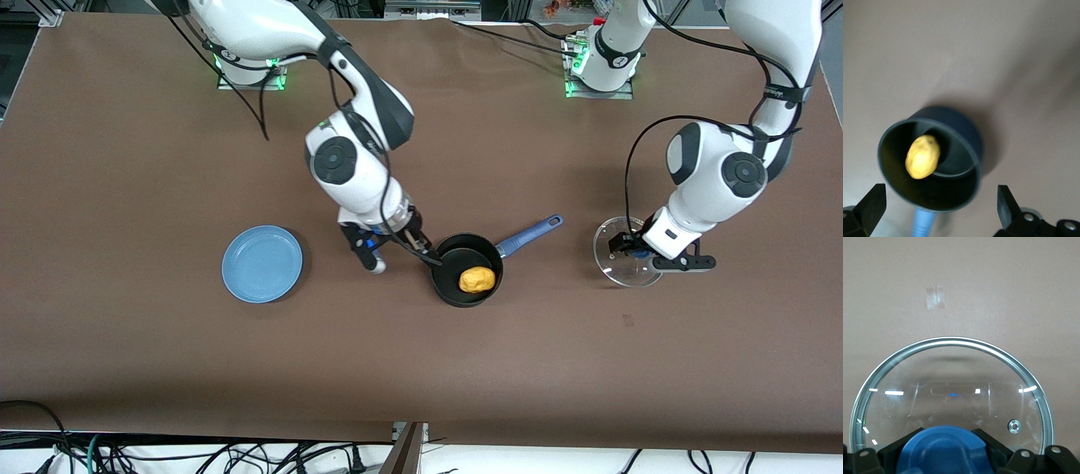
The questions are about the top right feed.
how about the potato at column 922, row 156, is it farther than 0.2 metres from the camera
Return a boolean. True
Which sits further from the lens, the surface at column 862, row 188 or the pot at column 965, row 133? surface at column 862, row 188
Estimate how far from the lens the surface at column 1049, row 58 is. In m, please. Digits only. 0.278
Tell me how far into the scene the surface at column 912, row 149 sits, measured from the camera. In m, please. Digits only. 0.327
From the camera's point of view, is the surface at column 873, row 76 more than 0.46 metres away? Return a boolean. False
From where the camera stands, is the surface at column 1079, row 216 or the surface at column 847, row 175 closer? surface at column 1079, row 216
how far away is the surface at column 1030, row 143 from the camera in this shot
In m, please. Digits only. 0.329
